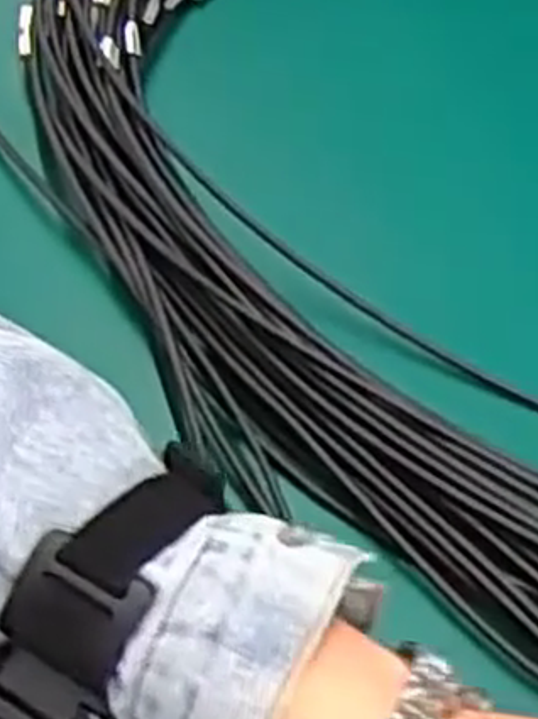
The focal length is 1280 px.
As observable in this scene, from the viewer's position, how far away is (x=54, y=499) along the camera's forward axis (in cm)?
33.7

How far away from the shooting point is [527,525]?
0.413 m

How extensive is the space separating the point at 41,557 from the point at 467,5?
42.5 cm

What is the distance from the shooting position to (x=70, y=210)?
0.489 meters

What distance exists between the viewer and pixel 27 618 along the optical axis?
33.9cm

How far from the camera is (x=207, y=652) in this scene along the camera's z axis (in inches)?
12.32

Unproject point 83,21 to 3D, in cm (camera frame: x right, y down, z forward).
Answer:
(-7.7, -14.0, 53.2)

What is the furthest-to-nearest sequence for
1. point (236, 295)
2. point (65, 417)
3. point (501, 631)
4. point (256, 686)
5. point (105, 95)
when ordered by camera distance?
point (105, 95), point (236, 295), point (501, 631), point (65, 417), point (256, 686)

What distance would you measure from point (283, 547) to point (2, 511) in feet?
0.244

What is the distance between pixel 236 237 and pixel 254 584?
18.8 centimetres

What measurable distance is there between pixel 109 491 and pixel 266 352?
119 mm

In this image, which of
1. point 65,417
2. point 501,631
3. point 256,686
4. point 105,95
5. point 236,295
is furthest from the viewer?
point 105,95

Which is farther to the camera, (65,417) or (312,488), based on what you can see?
(312,488)

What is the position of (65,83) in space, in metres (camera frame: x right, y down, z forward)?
(-0.082, -0.111, 0.517)

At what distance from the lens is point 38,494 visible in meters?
0.338

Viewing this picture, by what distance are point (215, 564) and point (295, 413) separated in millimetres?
127

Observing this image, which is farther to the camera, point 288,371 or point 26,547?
point 288,371

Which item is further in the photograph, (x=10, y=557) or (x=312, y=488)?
(x=312, y=488)

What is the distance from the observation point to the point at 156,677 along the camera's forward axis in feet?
1.040

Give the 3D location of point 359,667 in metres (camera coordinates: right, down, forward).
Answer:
(0.023, 0.078, 0.324)

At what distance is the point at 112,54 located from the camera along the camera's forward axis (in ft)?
1.705

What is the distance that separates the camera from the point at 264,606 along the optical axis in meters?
0.318

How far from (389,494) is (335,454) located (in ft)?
0.077
